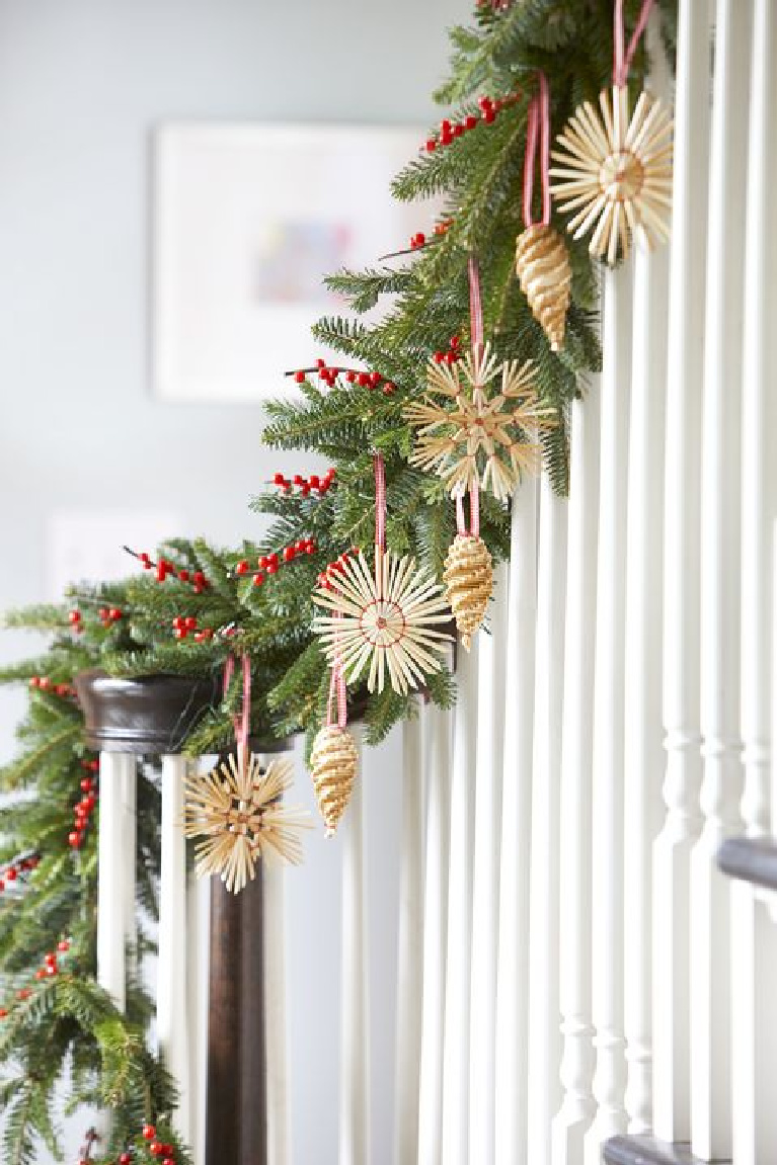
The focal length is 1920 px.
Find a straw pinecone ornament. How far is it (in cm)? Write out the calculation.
Location: (545, 278)
Edges: (536, 224), (556, 351)
Apparent span = √((556 - 536)² + (351 - 224)²) = 129 px
True span ≈ 6.8 cm
Depth = focal length · true span / apparent span = 1920 · 6.8 / 129 = 101.2 cm
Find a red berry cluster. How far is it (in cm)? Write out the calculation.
Location: (468, 121)
Edges: (425, 147), (516, 95)
Apparent span = √((516 - 425)² + (147 - 95)²) = 105 px
True span ≈ 5.8 cm
Depth = focal length · true span / apparent span = 1920 · 5.8 / 105 = 106.1 cm
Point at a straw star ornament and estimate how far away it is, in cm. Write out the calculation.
Location: (616, 171)
Edges: (612, 262), (618, 87)
Apparent span = √((618 - 612)² + (262 - 87)²) = 175 px
True span ≈ 9.1 cm
Depth = focal length · true span / apparent span = 1920 · 9.1 / 175 = 99.8 cm
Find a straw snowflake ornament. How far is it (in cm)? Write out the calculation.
Location: (383, 613)
Edges: (376, 456), (394, 689)
Apparent span = √((394 - 376)² + (689 - 456)²) = 234 px
True span ≈ 13.8 cm
Depth = focal length · true span / apparent span = 1920 · 13.8 / 234 = 113.2 cm
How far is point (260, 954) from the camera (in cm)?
132.9
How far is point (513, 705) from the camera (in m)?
1.16
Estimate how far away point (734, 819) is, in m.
0.99
